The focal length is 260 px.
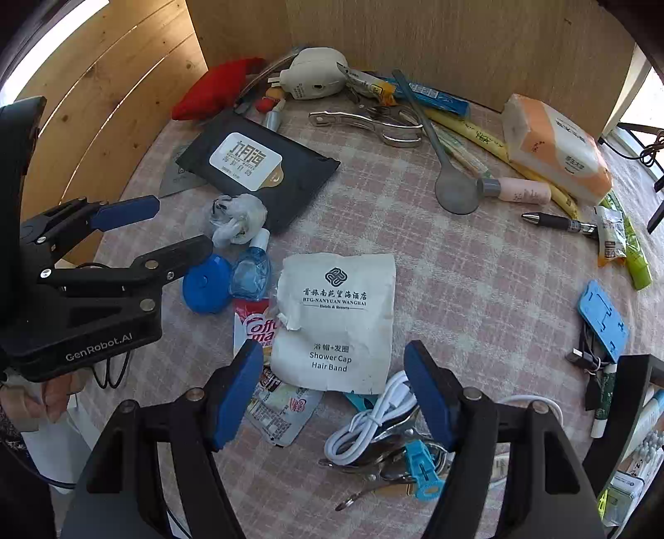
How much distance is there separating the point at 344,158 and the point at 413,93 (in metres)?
0.105

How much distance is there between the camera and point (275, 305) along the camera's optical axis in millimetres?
182

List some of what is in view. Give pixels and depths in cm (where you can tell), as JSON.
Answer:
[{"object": "coiled white cable", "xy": [374, 423]}, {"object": "white shower-cap packet", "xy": [336, 323], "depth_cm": 16.0}, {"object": "orange-and-white tissue pack", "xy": [556, 149]}, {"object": "counter", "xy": [477, 290], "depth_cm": 16.5}, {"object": "dark organiser box", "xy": [635, 414]}, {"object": "coffee sachet", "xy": [252, 327], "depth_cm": 18.3}]

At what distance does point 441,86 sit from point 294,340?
0.300 meters

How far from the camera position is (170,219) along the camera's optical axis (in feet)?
0.761

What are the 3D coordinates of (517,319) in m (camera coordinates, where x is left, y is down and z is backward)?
(-0.139, 0.032, -0.154)

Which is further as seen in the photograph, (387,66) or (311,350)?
(387,66)

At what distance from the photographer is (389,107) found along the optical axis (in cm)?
20.0

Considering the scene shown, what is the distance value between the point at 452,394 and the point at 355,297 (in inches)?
3.84

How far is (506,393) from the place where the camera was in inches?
5.58

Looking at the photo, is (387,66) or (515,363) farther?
(387,66)

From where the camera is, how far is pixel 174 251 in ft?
0.368

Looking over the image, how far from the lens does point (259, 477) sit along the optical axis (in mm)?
155

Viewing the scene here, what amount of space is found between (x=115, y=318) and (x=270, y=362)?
0.111 metres

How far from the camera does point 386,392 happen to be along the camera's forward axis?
141 mm

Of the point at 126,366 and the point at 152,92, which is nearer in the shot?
the point at 126,366

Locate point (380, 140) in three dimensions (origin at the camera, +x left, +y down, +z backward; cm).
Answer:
(-4.4, -12.6, -21.0)

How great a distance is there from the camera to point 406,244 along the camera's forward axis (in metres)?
0.183
